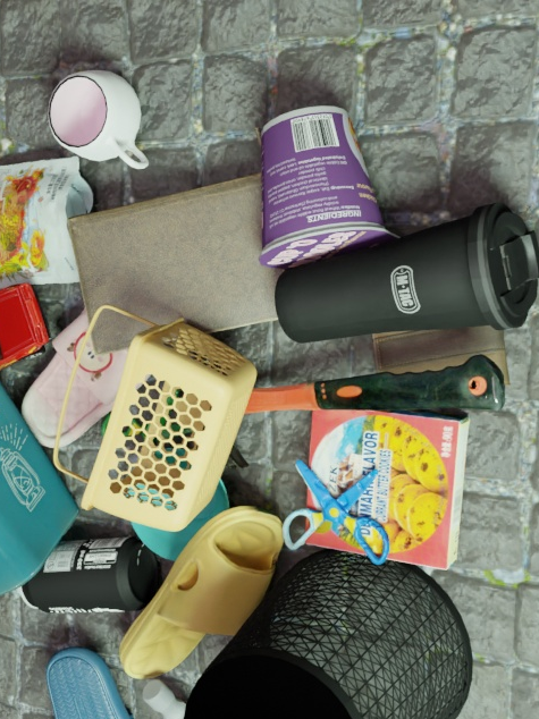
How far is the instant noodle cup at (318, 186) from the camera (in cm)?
96.2
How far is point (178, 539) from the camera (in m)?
1.083
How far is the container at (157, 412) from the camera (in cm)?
101.2
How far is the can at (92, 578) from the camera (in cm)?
116.2
